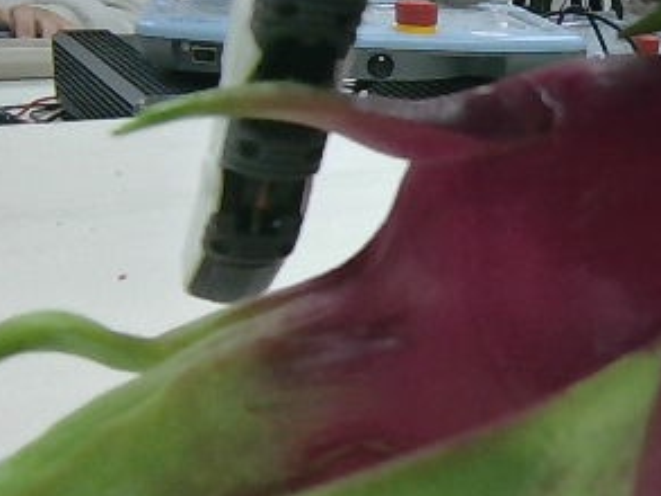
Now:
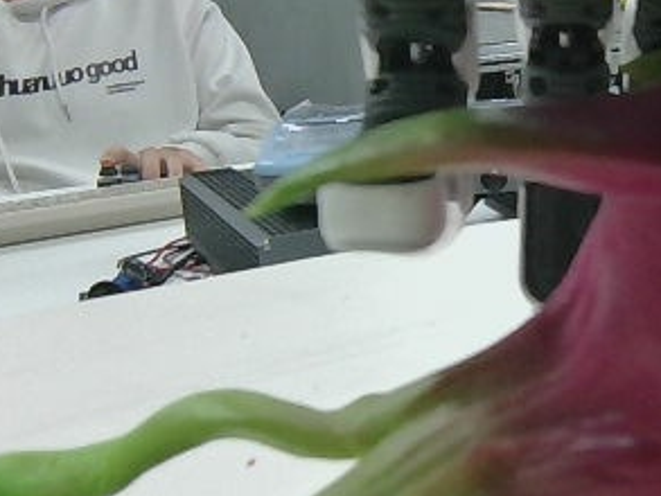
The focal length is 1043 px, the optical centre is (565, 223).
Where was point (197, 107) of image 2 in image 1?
out of view
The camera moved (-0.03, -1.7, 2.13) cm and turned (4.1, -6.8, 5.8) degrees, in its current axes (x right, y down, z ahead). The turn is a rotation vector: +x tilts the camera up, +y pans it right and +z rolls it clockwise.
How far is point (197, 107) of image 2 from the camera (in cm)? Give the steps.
In image 1: out of view, so can't triangulate
Estimated depth ≈ 137.7 cm
